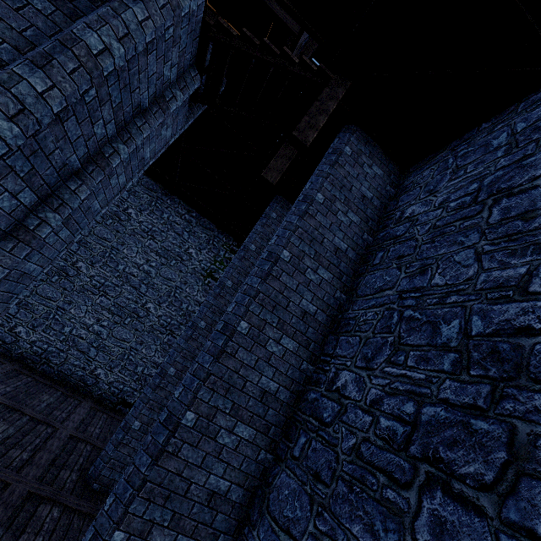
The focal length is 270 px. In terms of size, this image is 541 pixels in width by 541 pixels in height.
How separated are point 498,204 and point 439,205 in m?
1.06

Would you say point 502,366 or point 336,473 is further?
point 336,473

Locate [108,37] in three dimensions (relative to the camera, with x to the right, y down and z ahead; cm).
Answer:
(-179, -258, 300)

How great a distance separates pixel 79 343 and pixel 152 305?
3298 mm

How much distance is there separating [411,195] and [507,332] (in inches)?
151

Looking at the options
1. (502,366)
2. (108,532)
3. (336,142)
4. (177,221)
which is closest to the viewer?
(502,366)

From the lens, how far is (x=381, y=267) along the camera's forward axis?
4.96 metres

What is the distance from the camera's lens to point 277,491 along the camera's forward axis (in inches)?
148

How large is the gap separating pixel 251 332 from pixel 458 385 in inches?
111

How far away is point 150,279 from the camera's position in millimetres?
13453

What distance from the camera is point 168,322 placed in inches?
530

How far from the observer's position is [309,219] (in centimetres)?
530

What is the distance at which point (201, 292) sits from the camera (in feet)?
47.0

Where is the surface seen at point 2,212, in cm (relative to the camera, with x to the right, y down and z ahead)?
(-310, -67, 312)

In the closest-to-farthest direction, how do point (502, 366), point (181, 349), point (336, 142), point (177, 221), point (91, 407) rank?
point (502, 366) < point (336, 142) < point (181, 349) < point (91, 407) < point (177, 221)

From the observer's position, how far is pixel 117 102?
370 cm

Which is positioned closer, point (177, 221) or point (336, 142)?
point (336, 142)

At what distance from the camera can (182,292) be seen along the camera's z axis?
13.9 metres

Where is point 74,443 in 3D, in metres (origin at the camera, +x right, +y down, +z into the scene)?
(-5.64, 4.99, 7.80)

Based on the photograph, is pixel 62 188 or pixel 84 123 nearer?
pixel 84 123

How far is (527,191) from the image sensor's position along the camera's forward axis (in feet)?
11.0

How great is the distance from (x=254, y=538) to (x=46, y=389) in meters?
10.3

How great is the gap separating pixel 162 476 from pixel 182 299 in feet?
35.4
